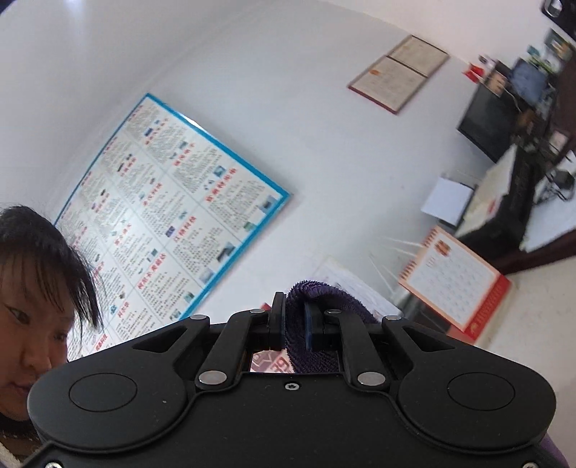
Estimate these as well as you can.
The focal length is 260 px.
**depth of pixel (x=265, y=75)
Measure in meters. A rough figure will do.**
The depth of pixel (x=265, y=75) is 1.3 metres.

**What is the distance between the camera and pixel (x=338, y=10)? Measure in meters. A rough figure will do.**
Pixel (x=338, y=10) is at a depth of 1.5 metres.

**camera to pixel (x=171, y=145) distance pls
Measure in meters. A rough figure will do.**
The distance from the camera to pixel (x=171, y=145) is 1.3 metres.

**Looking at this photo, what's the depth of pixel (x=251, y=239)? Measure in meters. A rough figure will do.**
Pixel (x=251, y=239) lies at roughly 1.1 metres from the camera.

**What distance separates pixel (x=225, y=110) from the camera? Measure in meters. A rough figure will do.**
Relative to the camera, pixel (x=225, y=110) sits at a depth of 1.3 metres.

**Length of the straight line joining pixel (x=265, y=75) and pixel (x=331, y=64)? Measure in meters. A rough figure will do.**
Pixel (x=265, y=75) and pixel (x=331, y=64) are 0.4 metres apart.

